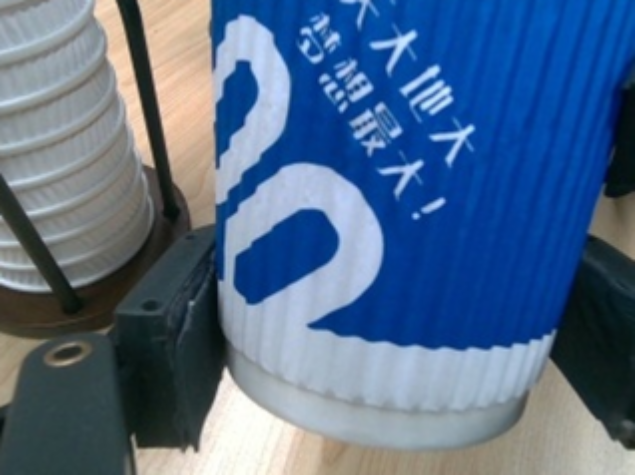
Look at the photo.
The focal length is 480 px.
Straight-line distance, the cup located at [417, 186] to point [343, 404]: 3.3 cm.
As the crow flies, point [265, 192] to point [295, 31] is 2.0 cm.
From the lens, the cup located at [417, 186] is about 5.5 cm away.
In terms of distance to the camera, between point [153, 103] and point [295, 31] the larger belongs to point [153, 103].
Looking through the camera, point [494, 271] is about 5.9 cm away.
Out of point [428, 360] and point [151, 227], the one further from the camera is point [151, 227].
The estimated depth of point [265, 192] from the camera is 6.2 cm.
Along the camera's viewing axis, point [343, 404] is 6.7 cm out.
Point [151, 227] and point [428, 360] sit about 19.8 cm from each other.
